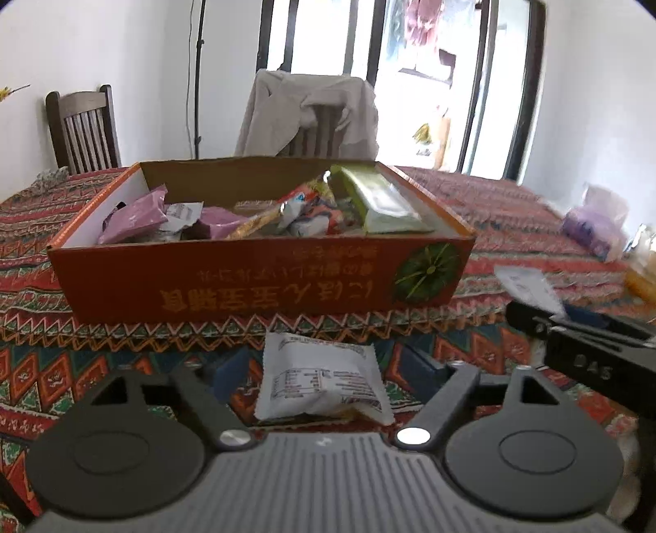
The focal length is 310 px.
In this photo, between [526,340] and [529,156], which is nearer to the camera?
[526,340]

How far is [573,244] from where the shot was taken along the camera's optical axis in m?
0.45

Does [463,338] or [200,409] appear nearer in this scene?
[200,409]

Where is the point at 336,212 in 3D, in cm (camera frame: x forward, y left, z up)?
(24.6, -0.8, 4.9)

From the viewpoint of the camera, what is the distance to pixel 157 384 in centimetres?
8.0

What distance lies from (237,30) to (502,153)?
2.39 metres

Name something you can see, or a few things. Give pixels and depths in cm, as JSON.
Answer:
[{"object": "orange cardboard box", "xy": [263, 283], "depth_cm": 20.2}, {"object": "white snack packet", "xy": [320, 381], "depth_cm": 15.0}]

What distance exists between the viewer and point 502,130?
88.20 inches

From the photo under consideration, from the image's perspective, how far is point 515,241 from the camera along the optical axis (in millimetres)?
405

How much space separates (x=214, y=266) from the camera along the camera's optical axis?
18.5cm

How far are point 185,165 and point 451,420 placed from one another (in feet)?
1.29

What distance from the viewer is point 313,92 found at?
1025mm

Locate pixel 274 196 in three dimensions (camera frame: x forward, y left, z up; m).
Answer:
(0.399, 0.068, 0.103)

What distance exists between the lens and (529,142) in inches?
85.94

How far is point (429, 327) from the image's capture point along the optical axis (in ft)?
0.77

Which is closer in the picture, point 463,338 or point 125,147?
point 463,338

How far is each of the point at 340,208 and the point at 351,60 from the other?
1.98 metres

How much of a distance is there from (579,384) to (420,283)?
0.17 meters
